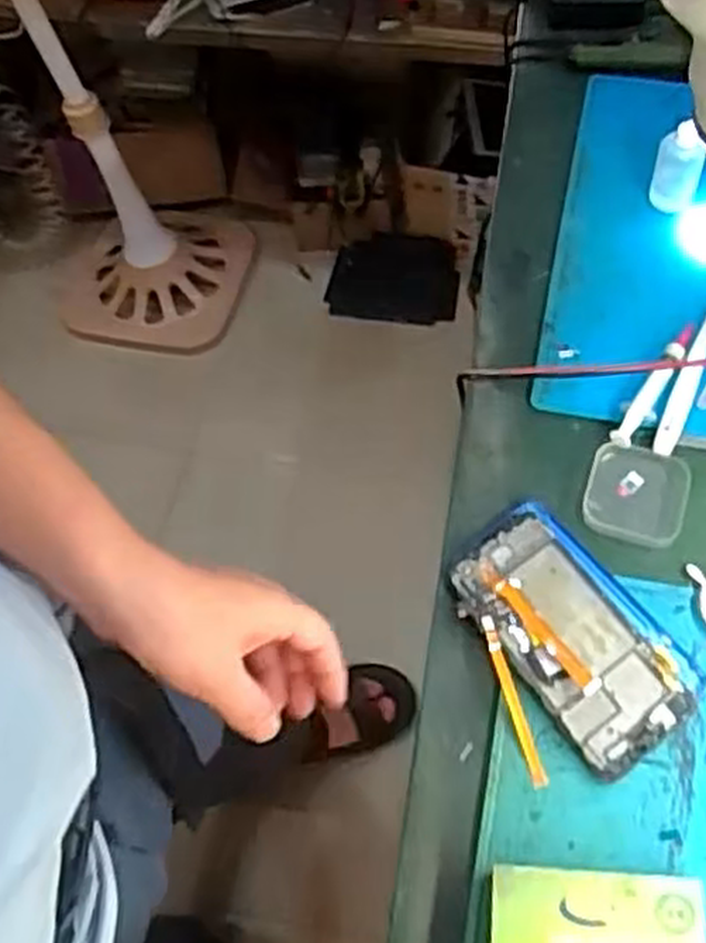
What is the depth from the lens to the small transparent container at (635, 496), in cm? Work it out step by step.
Edges: (585, 484), (686, 509)
Actual size parallel to the image plane ≈ 6.8 cm
Size in pixels = √((686 − 585)² + (509 − 484)²) = 104 px
Focal length ≈ 940 px
Distance from the camera = focal length × actual size ÷ size in pixels = 940 × 6.8 ÷ 104 = 61.5 cm
